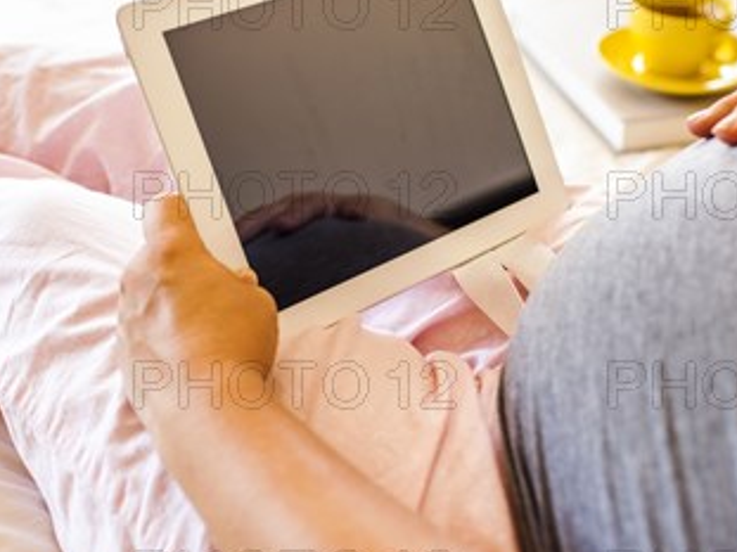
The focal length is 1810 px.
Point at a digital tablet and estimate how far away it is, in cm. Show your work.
Position in the image: (347, 114)
Endpoints: (129, 53), (560, 176)
Span in the image = √((560 - 129)² + (176 - 53)²) = 448 px
Actual span ≈ 29.3 cm
Depth = focal length · actual span / span in the image = 1810 · 29.3 / 448 = 118.4 cm
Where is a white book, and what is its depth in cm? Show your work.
Position in the image: (595, 81)
Endpoints: (524, 15), (686, 143)
Span in the image = √((686 - 524)² + (143 - 15)²) = 206 px
Actual span ≈ 16.7 cm
Depth = focal length · actual span / span in the image = 1810 · 16.7 / 206 = 146.7 cm
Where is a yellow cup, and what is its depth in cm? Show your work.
Position in the image: (678, 27)
Endpoints: (636, 46), (731, 3)
Span in the image = √((731 - 636)² + (46 - 3)²) = 104 px
Actual span ≈ 8.3 cm
Depth = focal length · actual span / span in the image = 1810 · 8.3 / 104 = 144.5 cm
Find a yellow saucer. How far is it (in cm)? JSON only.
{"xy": [681, 86], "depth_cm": 143.3}
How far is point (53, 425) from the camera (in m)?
1.11
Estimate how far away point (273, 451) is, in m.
1.00
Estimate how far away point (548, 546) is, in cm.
104.0
